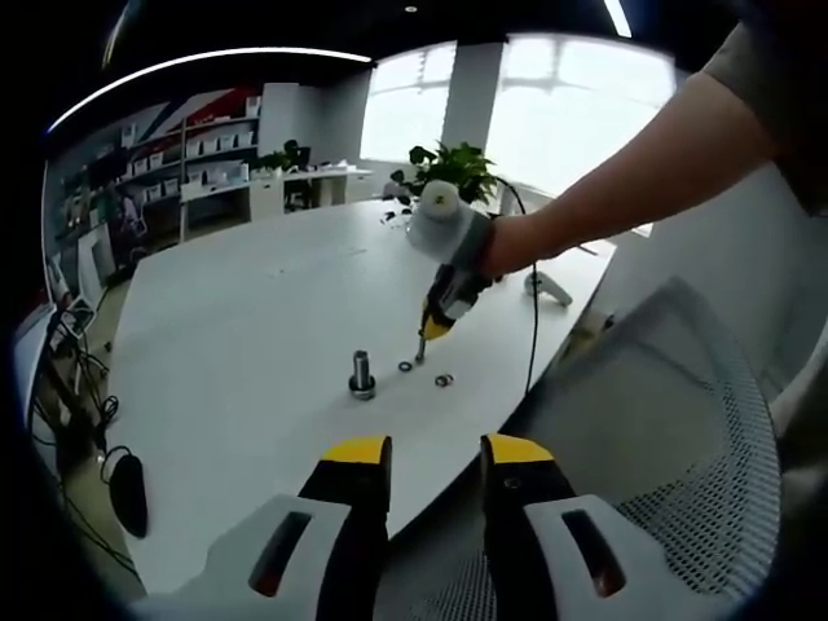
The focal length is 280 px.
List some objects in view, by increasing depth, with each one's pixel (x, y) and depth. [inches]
- silver metal bolt: [361, 383]; 12.9 in
- white desk: [245, 353]; 14.3 in
- white plastic device: [544, 283]; 25.6 in
- green potted plant: [465, 166]; 38.1 in
- white desk: [265, 196]; 94.0 in
- green potted plant: [287, 158]; 107.3 in

